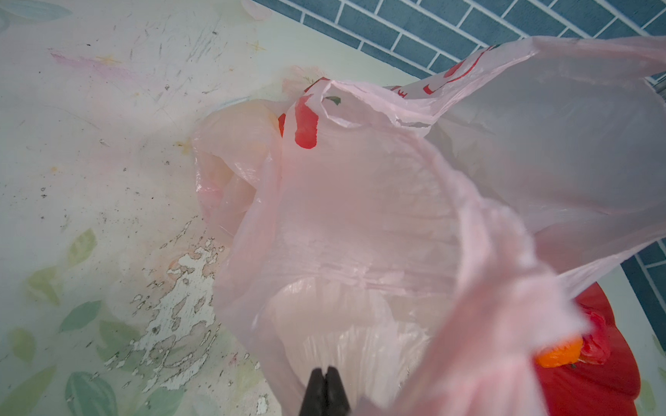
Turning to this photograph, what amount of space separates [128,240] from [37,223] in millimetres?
66

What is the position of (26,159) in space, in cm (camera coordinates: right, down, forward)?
(-27.4, -4.1, 22.3)

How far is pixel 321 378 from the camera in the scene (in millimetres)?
82

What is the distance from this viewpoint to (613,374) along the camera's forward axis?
1.091 ft

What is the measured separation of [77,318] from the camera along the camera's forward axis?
0.608 feet

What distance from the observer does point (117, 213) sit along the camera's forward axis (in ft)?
0.756

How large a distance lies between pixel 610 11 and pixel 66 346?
0.909 meters

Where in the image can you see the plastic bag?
(363, 226)

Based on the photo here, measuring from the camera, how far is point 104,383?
17.3 centimetres

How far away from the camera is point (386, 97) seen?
12.6 centimetres

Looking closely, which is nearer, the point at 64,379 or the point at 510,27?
the point at 64,379

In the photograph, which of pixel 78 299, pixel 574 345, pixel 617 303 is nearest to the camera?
pixel 78 299

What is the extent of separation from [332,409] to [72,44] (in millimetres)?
441

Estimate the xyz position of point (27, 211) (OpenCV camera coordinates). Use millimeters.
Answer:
(-254, 2, 205)

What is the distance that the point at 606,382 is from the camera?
0.332 metres

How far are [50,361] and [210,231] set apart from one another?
13.9cm

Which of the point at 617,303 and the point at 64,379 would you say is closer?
the point at 64,379

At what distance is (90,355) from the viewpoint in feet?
0.584
